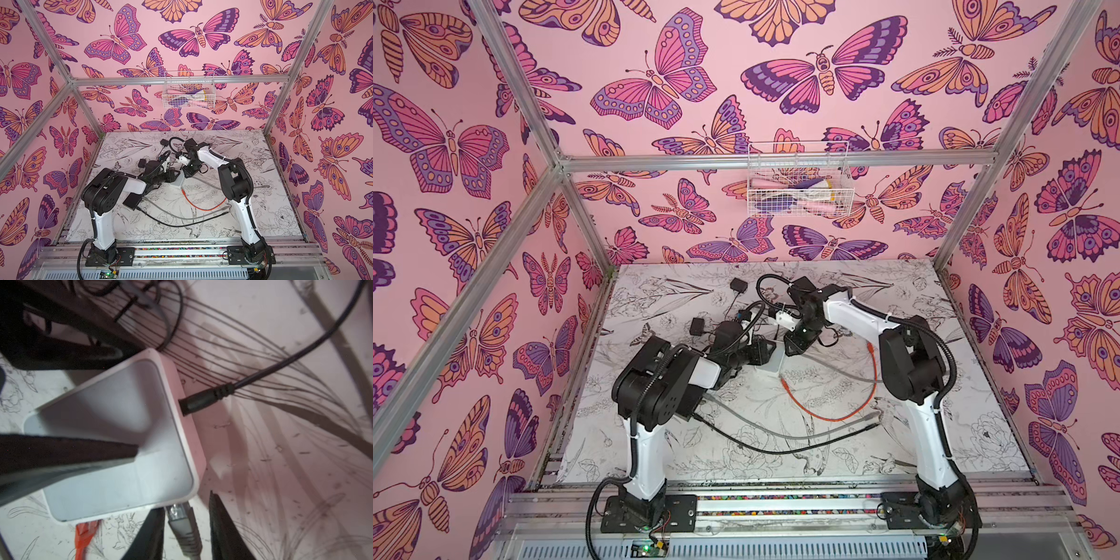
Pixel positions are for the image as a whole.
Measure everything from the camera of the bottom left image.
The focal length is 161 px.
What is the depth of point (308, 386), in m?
0.08
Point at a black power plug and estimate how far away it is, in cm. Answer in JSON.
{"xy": [199, 400], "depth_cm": 7.8}
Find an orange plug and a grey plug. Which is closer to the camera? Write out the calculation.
Orange plug: at (84, 531), depth ≈ 12.8 cm
Grey plug: at (185, 531), depth ≈ 8.7 cm
Depths: 8.7 < 12.8
Answer: grey plug
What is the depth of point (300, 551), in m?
0.10
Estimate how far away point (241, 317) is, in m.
0.08
